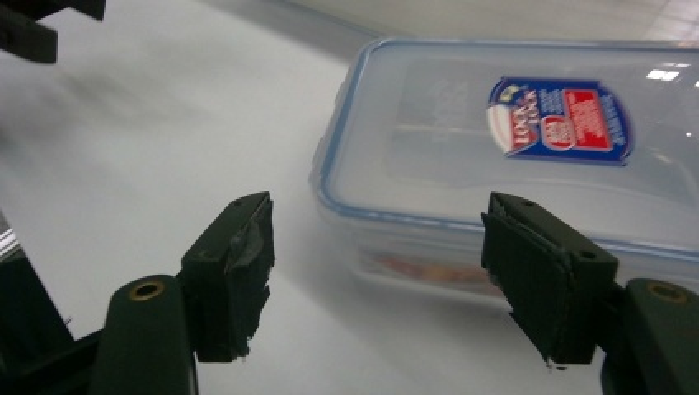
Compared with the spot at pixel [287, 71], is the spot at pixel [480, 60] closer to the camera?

yes

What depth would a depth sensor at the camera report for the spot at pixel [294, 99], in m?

0.291 meters

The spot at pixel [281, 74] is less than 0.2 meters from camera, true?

no

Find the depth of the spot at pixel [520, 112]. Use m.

0.158 meters

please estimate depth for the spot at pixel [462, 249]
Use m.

0.146 meters

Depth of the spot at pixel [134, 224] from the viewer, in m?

0.233 meters

